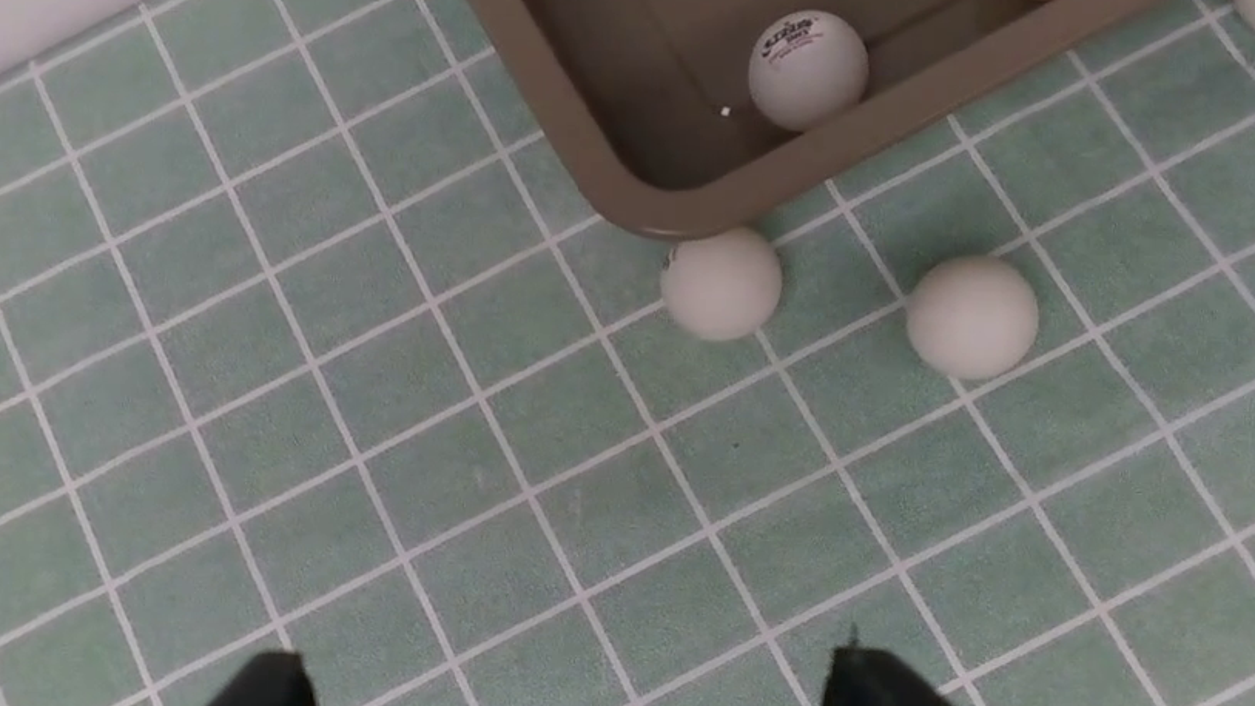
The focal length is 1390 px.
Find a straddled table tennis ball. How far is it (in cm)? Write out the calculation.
Location: (976, 312)
Endpoints: (908, 318), (1038, 318)
Apparent span = 1038 - 908 = 130 px
Actual span ~ 3.9 cm
Distance from the camera = focal length * actual span / apparent span = 1390 * 3.9 / 130 = 41.7 cm
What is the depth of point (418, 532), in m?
0.474
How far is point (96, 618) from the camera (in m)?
0.479
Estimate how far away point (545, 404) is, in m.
0.481
